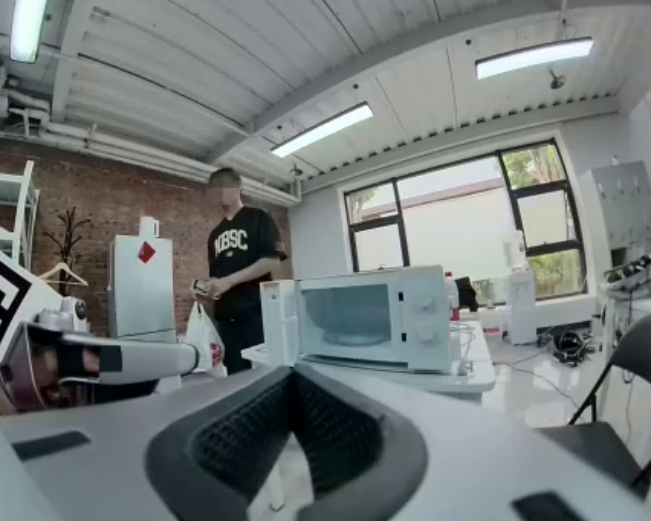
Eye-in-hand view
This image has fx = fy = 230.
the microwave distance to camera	0.58m
